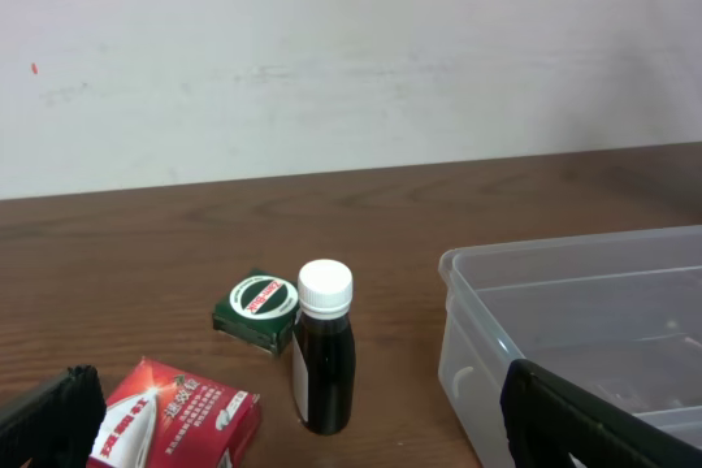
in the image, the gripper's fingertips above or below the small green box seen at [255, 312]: Below.
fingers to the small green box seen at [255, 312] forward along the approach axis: 20.3 cm.
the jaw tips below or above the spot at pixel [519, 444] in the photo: Above.
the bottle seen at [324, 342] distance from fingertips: 14.3 cm.
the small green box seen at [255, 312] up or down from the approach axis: Down.
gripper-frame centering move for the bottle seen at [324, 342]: 1.9 cm to the right, 8.5 cm down.
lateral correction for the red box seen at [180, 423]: 6.3 cm to the left.
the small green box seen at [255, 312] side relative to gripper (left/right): Left.
